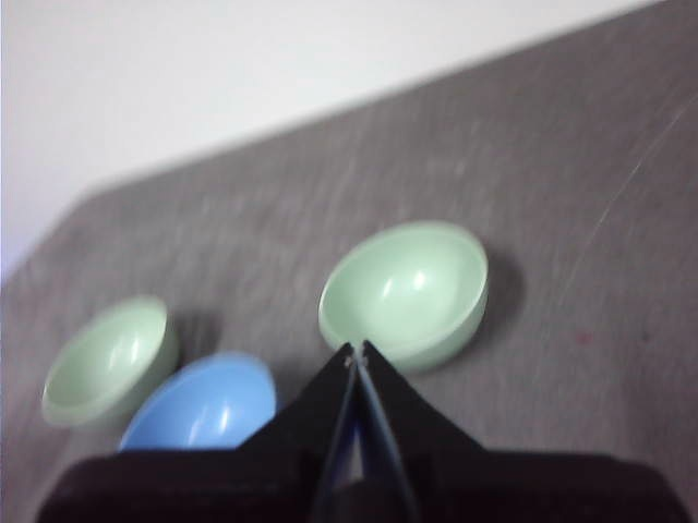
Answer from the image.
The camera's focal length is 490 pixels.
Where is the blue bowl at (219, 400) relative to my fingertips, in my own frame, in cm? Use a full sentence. Measured from the fingertips in the gripper frame, the blue bowl at (219, 400) lies 11.7 centimetres left, 19.1 centimetres down and 23.3 centimetres forward.
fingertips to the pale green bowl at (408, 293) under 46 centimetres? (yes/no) Yes.
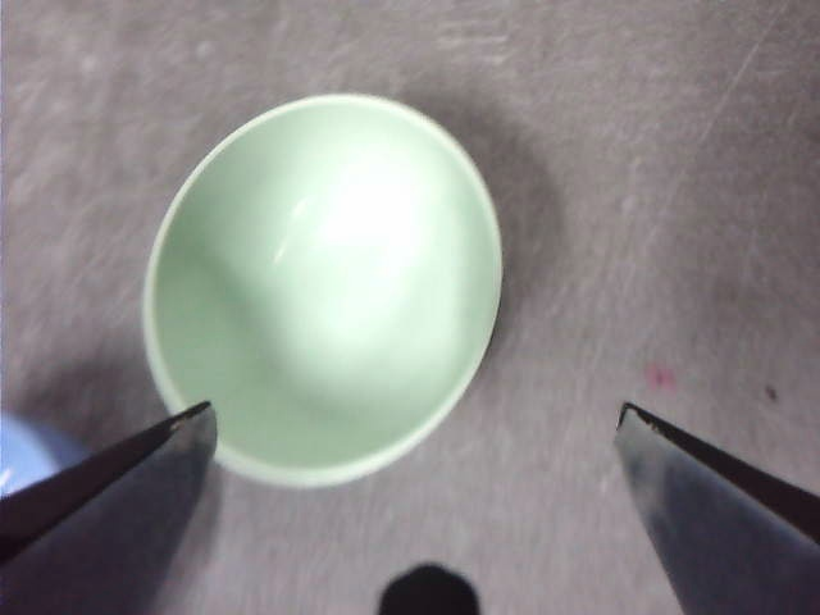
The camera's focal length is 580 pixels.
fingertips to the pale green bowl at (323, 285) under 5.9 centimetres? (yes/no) No.
